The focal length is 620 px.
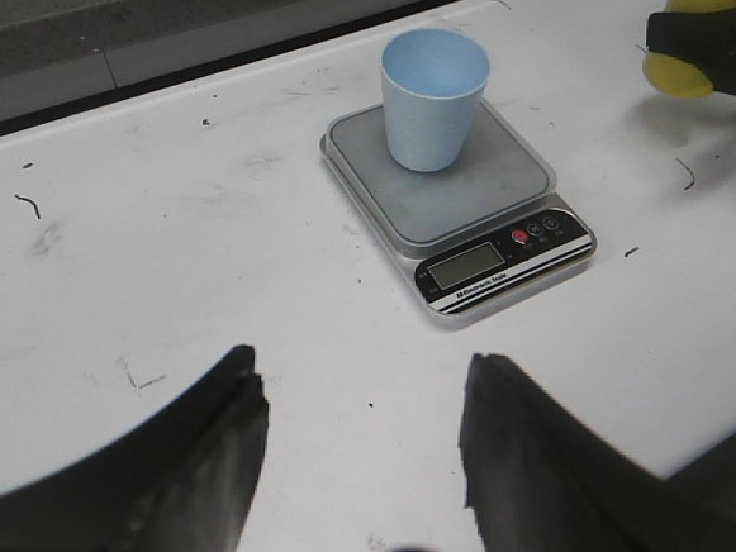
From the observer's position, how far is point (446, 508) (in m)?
0.37

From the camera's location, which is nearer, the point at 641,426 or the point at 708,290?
the point at 641,426

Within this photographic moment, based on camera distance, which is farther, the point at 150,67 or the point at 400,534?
the point at 150,67

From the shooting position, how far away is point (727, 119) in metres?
0.57

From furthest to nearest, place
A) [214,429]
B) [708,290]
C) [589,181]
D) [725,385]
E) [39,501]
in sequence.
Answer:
[589,181], [708,290], [725,385], [214,429], [39,501]

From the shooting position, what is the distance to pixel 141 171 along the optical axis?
51.6cm

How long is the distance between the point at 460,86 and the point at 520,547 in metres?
0.40

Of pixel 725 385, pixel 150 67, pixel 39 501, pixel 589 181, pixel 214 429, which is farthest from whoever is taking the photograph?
pixel 150 67

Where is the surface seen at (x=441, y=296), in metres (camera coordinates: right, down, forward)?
(0.051, 0.014, 0.430)

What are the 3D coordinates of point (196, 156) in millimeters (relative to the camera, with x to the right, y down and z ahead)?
(-145, -102, 528)

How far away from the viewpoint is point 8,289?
0.45 m

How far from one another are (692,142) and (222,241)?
421 millimetres

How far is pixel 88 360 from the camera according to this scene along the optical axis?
420mm

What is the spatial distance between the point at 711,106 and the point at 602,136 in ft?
0.39

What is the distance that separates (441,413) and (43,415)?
9.83 inches

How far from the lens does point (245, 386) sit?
107mm

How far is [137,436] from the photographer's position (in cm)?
8.5

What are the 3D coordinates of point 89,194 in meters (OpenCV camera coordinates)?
(-0.223, -0.066, 0.500)

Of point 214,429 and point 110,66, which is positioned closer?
point 214,429

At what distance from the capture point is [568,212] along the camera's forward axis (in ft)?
1.56

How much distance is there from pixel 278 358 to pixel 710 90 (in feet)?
1.27

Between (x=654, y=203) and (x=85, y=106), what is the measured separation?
49.9 cm

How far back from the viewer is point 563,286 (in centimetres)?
46.2
